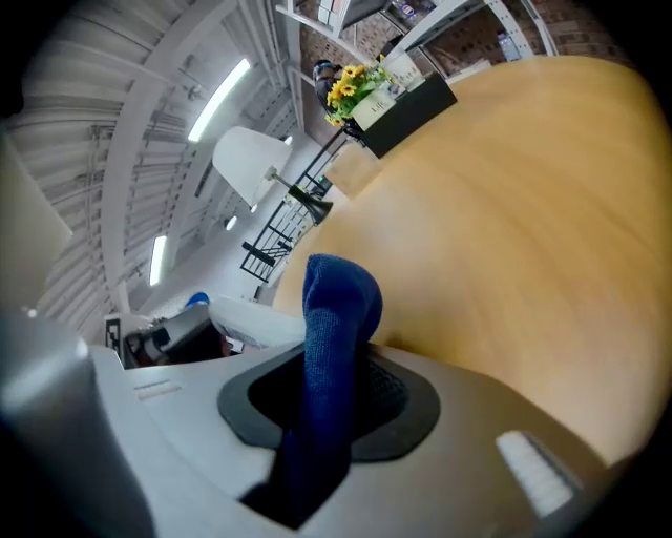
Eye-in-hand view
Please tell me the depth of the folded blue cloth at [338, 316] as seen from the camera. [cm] I'd say 8.3 cm.
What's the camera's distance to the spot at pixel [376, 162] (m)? 0.372 m from the camera.
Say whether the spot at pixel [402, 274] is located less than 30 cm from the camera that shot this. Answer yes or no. Yes.
